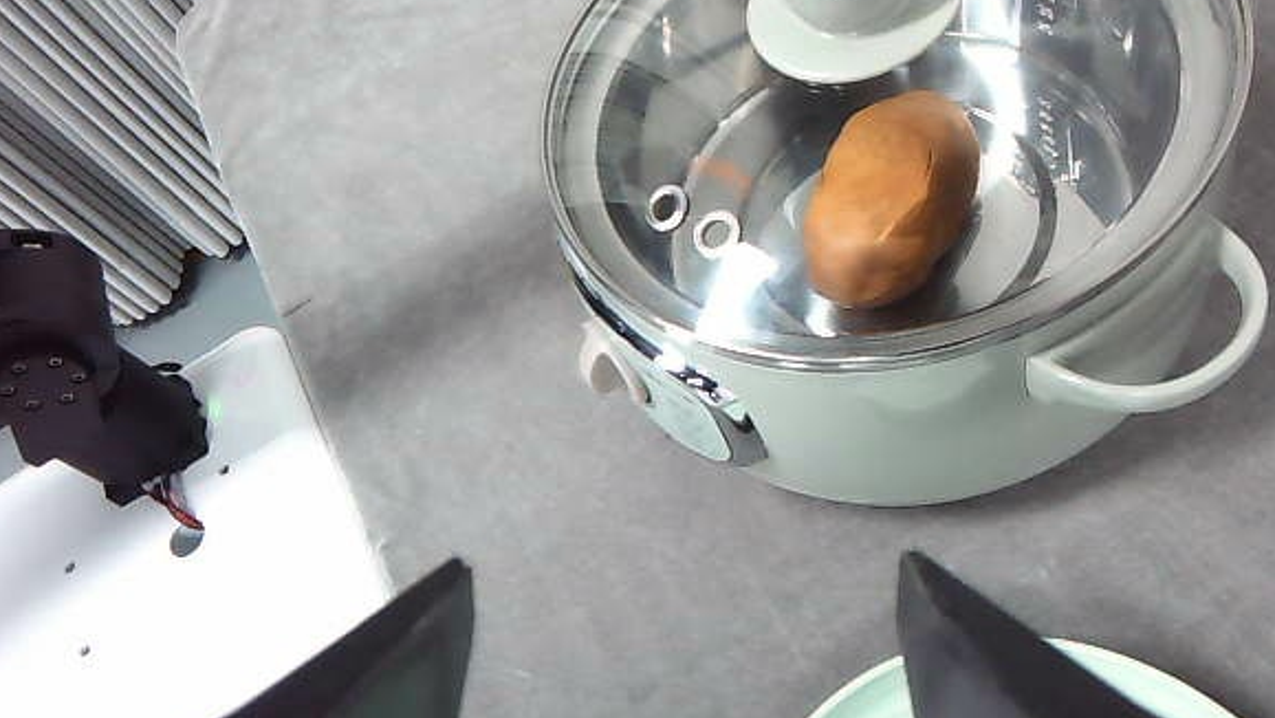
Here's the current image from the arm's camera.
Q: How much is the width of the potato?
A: Best guess: 5.9 cm.
